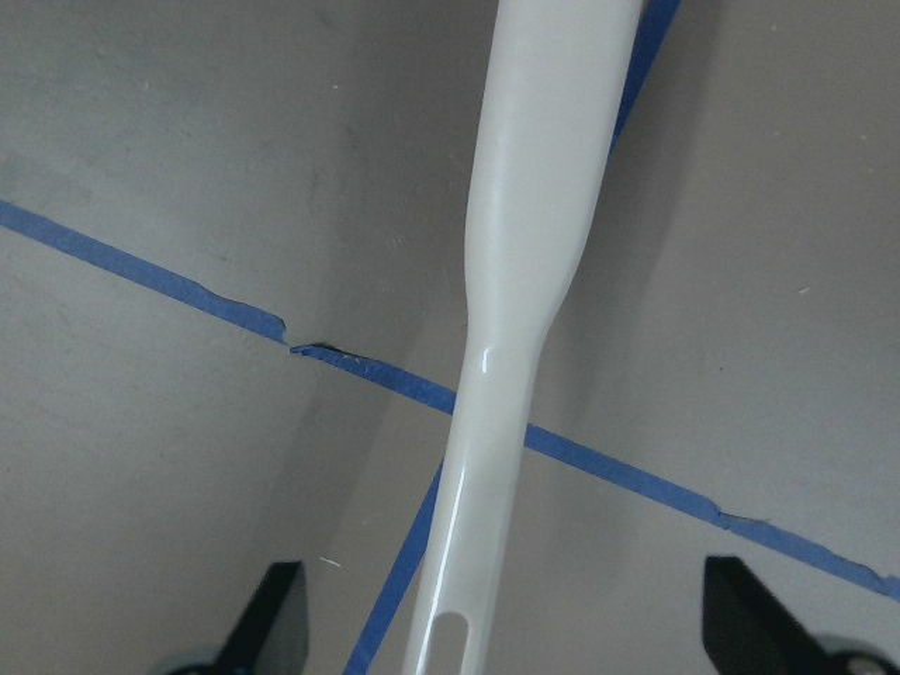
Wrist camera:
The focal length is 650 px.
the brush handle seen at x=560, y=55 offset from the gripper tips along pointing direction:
3 centimetres
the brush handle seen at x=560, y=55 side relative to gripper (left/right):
right
